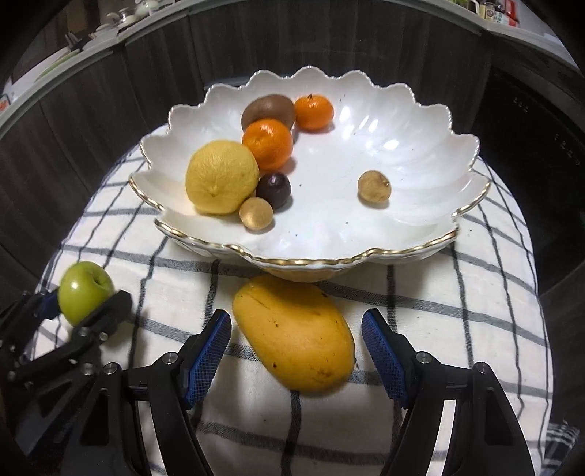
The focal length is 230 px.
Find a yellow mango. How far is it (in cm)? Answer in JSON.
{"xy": [291, 324], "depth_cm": 10.1}
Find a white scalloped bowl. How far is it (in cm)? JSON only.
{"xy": [324, 232], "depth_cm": 15.8}
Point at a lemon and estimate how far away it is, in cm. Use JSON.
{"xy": [222, 175], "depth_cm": 13.2}
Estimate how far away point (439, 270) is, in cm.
14.7
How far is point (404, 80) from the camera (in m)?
0.500
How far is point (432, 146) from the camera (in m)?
0.169
